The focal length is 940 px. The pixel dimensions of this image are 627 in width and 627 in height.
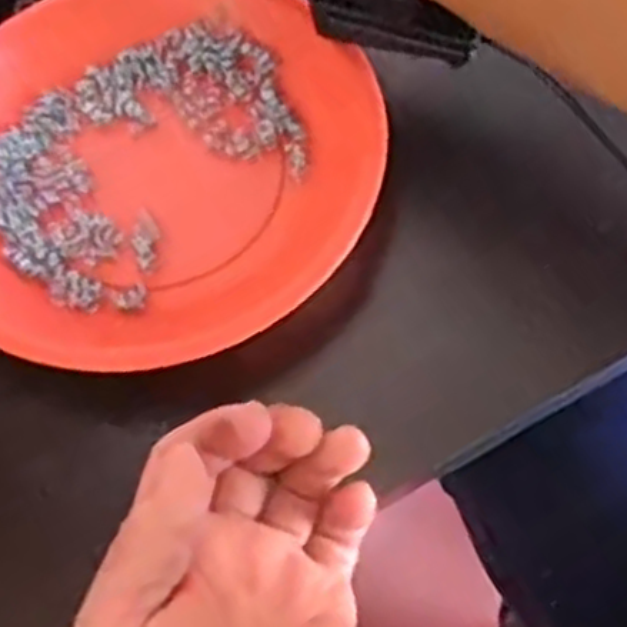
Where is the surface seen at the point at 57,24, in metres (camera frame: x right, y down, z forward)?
(-0.118, -0.133, 0.439)

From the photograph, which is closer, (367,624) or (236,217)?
(236,217)

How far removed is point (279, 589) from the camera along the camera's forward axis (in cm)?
30.5

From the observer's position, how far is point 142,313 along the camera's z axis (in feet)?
1.27

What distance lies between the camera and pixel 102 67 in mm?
436

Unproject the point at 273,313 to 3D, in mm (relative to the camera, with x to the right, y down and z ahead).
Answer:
(-15, 0, 360)

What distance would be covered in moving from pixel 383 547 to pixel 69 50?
847 millimetres

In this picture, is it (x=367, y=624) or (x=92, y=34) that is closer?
(x=92, y=34)

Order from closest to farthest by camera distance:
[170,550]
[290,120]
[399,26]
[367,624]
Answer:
[170,550], [399,26], [290,120], [367,624]

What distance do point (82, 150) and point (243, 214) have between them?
8.0 centimetres

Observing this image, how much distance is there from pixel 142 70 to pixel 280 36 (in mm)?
67

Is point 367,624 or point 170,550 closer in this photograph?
point 170,550

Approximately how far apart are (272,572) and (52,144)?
0.722ft

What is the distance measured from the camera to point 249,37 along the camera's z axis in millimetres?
428

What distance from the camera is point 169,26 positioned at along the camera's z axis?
43.8 cm

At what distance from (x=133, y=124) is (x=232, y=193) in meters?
0.06

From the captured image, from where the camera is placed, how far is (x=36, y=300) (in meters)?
0.39

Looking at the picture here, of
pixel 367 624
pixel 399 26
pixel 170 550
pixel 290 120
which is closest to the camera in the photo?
pixel 170 550

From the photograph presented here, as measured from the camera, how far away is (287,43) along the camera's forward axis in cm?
41.8

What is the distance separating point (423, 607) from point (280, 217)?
2.730ft

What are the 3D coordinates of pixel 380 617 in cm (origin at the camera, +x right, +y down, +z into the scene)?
(8.0, 35.9, 112.4)

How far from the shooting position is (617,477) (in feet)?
1.68

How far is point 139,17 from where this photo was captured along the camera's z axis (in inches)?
17.28
